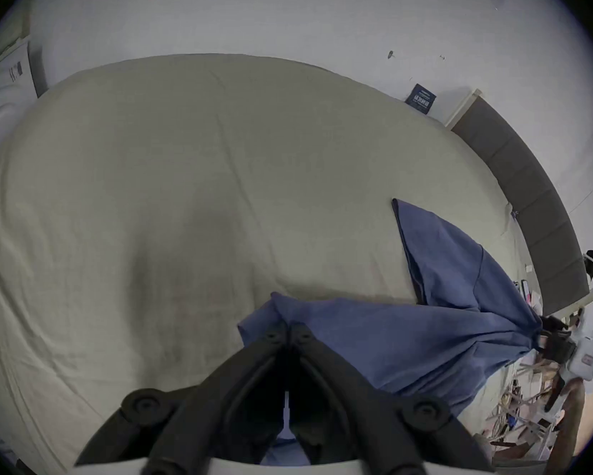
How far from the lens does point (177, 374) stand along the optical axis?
0.394ft

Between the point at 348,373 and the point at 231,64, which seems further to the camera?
the point at 231,64

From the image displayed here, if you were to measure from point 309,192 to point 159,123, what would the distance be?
0.259 meters

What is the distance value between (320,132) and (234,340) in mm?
340

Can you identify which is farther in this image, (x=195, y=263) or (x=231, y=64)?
(x=231, y=64)

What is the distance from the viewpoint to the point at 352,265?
0.217 m

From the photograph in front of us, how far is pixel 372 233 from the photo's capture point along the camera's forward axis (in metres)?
0.249

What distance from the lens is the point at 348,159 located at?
12.23 inches

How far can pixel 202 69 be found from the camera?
38.3 cm

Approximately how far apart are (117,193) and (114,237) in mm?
59

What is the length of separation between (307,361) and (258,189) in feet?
0.628

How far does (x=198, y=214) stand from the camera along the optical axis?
0.190 metres

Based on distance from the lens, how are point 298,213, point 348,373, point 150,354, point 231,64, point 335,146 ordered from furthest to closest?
point 231,64
point 335,146
point 298,213
point 150,354
point 348,373

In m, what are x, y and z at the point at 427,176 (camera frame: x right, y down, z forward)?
(0.301, -0.140, 0.390)

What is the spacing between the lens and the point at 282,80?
1.444 feet

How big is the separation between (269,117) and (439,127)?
94.8cm

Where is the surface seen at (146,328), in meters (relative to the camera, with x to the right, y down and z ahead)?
(-0.126, 0.077, 0.128)

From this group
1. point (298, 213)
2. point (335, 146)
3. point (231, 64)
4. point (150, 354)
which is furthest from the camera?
point (231, 64)

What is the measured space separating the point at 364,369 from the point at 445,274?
196mm

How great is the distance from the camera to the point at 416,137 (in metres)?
0.509

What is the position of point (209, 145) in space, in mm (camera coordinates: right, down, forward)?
(-116, -124, 239)

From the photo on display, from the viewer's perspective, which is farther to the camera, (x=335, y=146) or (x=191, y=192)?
(x=335, y=146)

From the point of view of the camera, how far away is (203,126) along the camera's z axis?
25.6cm
